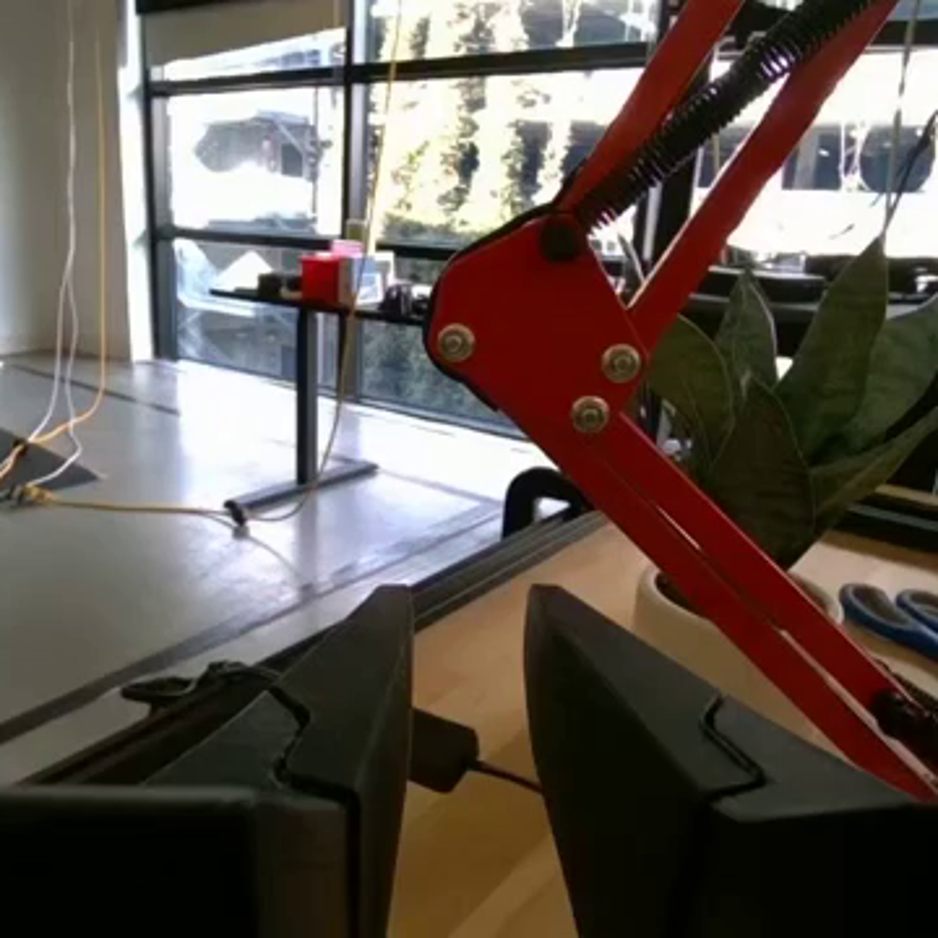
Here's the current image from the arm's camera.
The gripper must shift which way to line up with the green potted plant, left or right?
Right.
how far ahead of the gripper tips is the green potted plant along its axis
About 24.0 centimetres.
